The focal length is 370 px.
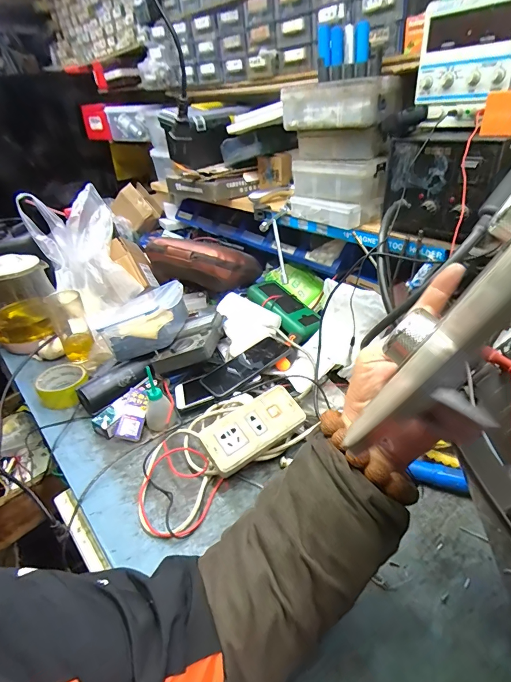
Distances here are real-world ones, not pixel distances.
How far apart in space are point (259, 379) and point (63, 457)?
1.100 ft

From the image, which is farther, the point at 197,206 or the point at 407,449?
the point at 197,206

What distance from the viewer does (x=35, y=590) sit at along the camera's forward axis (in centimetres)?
22.5

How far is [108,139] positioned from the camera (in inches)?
50.76

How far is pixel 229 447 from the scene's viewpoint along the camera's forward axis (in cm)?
51.2

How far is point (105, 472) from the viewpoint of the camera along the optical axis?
0.546 meters

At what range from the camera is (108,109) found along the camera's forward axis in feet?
3.724

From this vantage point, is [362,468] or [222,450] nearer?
[362,468]

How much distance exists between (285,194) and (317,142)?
0.200 metres

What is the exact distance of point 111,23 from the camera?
1.130 meters

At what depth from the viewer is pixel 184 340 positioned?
0.726 m

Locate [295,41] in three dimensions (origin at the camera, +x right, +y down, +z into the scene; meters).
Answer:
(0.078, -0.589, 0.730)

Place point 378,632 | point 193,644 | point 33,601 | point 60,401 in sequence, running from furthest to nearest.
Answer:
point 60,401, point 378,632, point 193,644, point 33,601

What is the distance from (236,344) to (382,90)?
50.4cm

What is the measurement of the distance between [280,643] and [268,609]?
0.025 m

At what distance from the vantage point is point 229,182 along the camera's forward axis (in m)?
0.915

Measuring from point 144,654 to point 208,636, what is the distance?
0.058 metres

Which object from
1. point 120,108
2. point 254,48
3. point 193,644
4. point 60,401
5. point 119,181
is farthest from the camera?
point 119,181

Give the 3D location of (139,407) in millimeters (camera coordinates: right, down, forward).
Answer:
(-196, 113, 631)

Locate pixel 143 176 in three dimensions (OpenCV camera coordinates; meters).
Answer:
(-0.517, -0.759, 1.711)

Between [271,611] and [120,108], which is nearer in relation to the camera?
[271,611]

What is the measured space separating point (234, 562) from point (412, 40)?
0.785 m

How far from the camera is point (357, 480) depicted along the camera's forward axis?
0.285m
